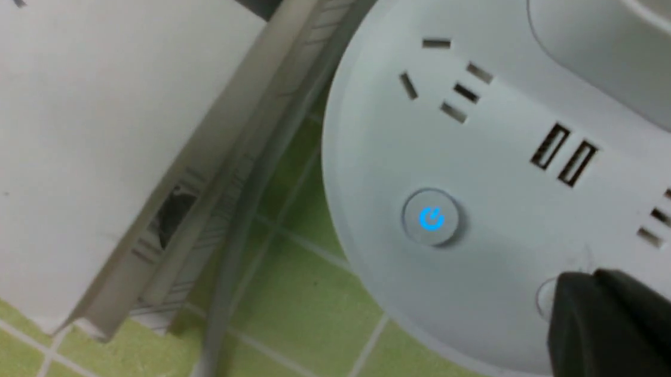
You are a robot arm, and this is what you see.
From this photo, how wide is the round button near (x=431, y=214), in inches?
0.6 inches
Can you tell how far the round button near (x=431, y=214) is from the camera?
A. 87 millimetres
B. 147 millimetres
B
